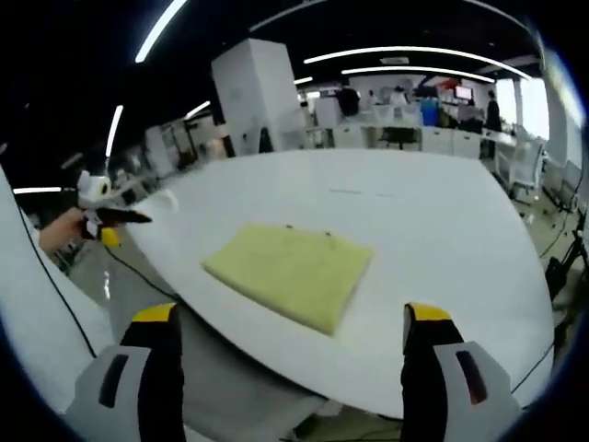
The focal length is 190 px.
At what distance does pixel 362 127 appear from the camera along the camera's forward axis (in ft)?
7.133

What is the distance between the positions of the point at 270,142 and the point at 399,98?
4419 millimetres

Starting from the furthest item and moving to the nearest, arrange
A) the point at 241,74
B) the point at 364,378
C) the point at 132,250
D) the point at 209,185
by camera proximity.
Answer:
the point at 241,74 > the point at 209,185 > the point at 132,250 > the point at 364,378

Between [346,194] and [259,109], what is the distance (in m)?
2.785

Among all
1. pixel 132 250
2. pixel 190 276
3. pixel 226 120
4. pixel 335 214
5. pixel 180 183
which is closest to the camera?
pixel 190 276

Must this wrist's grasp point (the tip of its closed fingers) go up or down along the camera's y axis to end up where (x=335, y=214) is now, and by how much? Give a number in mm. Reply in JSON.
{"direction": "up", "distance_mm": 78}

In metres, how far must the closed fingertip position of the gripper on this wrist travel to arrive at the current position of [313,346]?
0.188

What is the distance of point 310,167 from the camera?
981 mm

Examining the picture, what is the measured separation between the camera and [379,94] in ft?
18.945

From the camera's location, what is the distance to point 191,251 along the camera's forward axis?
55.4 centimetres

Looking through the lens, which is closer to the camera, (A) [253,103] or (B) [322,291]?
(B) [322,291]

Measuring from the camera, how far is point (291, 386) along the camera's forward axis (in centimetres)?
21.1

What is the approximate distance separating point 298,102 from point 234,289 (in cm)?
367.9

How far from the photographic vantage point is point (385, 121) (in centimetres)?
198.9

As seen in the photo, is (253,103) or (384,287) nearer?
(384,287)

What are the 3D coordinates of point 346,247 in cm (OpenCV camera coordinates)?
(12.1, 5.6, 41.7)

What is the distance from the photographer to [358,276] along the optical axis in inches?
13.55

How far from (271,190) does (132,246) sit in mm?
721

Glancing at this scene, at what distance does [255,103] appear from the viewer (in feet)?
8.867

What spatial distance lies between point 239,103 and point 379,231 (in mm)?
3338

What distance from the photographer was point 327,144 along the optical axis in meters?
3.757

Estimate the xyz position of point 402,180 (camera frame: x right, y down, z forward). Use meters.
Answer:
(0.426, -0.161, 0.653)

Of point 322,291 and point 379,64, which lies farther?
point 379,64

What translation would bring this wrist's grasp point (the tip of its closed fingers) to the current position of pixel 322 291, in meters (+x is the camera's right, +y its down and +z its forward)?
(0.043, 0.067, 0.198)

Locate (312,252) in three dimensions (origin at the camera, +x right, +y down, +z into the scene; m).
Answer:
(0.047, 0.069, 0.430)

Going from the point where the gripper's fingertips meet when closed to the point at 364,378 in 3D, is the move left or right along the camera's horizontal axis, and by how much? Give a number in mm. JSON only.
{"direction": "right", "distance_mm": 90}

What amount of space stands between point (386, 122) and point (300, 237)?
2.281 meters
